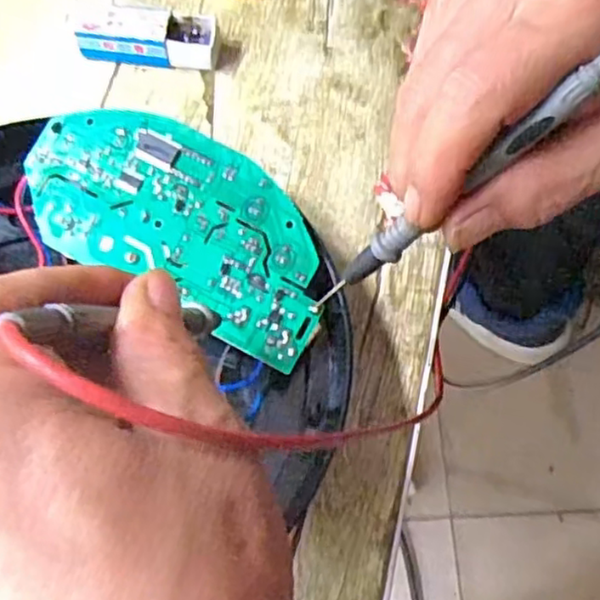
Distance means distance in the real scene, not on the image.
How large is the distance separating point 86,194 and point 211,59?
11.4 centimetres

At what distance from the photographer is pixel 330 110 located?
35.0 cm

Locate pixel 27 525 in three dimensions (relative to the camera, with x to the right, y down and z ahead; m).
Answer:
(-0.043, 0.035, 0.104)

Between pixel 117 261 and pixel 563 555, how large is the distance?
25.21 inches

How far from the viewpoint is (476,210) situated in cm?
22.6

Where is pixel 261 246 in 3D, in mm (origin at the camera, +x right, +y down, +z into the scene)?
(-16, -23, 283)

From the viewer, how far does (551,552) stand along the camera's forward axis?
2.377 feet

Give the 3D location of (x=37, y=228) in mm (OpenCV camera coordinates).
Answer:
(-114, -31, 289)

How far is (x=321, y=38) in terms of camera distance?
36.6cm

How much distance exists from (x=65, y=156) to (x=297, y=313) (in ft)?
0.403

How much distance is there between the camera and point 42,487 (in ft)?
0.351

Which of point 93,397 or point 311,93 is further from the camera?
point 311,93

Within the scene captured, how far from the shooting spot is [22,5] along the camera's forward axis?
1.248 ft

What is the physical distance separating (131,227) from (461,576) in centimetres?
58.6

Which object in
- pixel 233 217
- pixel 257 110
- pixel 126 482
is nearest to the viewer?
pixel 126 482

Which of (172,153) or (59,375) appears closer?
(59,375)

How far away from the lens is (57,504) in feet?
0.347

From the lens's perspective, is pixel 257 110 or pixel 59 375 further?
pixel 257 110

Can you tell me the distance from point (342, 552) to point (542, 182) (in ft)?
0.542

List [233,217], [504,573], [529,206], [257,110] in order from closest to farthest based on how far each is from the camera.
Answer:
[529,206] < [233,217] < [257,110] < [504,573]

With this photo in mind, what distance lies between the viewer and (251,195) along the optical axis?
0.941 feet

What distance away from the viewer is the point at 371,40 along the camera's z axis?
0.367 meters

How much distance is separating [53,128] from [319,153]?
12.7 cm
